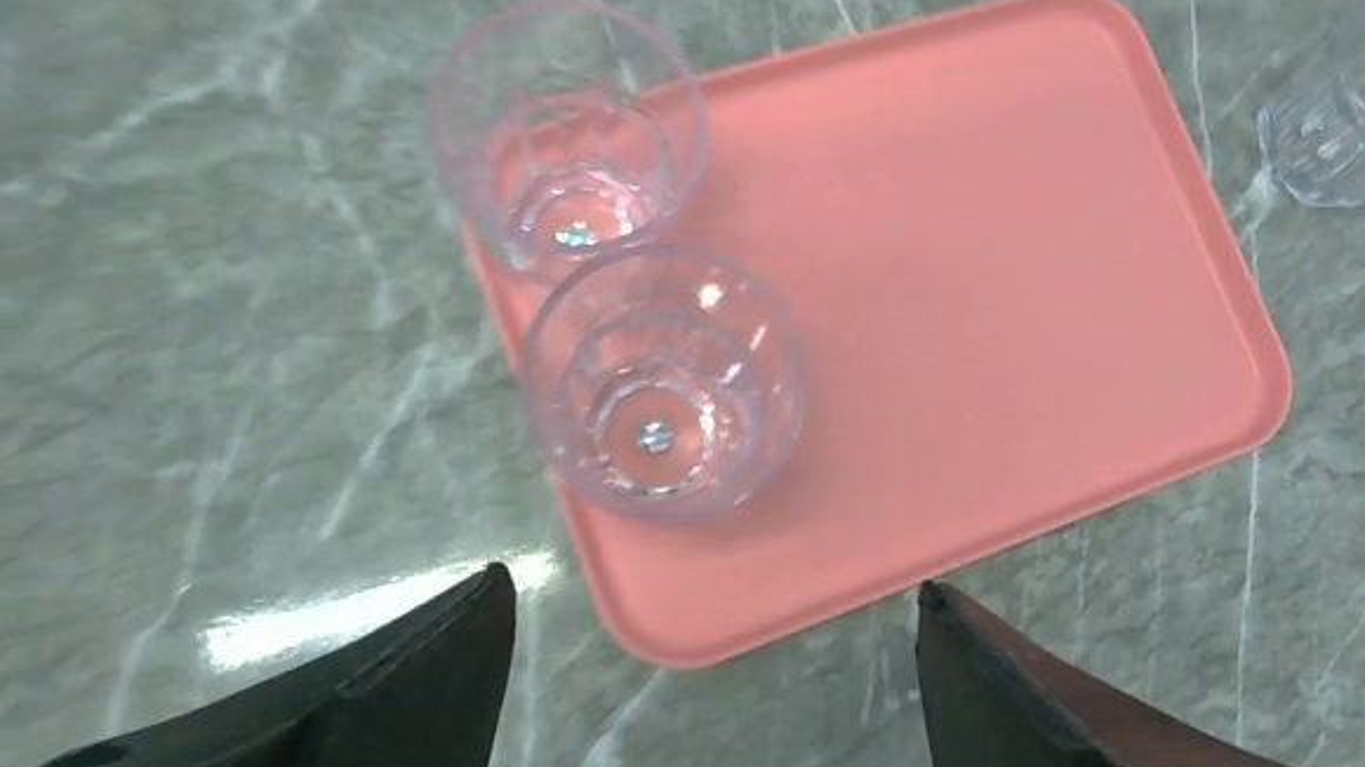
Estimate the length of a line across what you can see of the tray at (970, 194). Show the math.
Actual size ≈ 22.3 cm
Opposite edges: (774, 60), (973, 561)
Apparent size = √((973 - 774)² + (561 - 60)²) = 539 px
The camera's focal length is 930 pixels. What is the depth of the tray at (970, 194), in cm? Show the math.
Distance from the camera = focal length · actual size / apparent size = 930 · 22.3 / 539 = 38.5 cm
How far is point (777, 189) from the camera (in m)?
0.380
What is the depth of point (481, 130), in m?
0.366
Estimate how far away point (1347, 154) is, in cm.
42.3
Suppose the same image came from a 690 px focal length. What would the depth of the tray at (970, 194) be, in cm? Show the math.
Distance from the camera = focal length · actual size / apparent size = 690 · 22.3 / 539 = 28.5 cm
